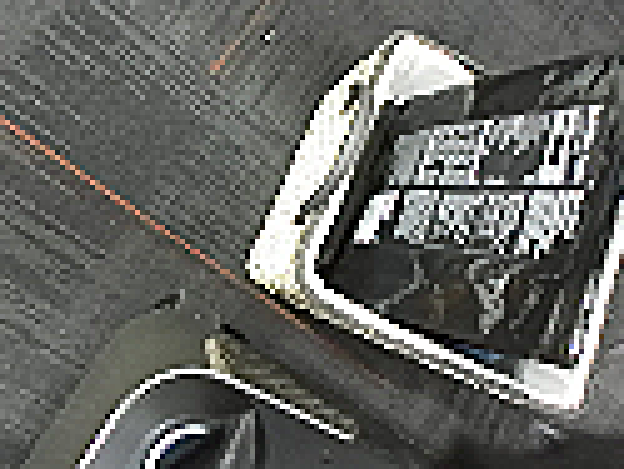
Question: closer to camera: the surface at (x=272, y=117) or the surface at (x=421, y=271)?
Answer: The surface at (x=421, y=271), I think.

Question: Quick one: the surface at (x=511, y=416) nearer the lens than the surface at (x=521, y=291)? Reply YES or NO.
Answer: NO

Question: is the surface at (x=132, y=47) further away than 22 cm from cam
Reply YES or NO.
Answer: YES

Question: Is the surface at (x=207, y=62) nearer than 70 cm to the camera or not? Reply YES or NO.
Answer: YES

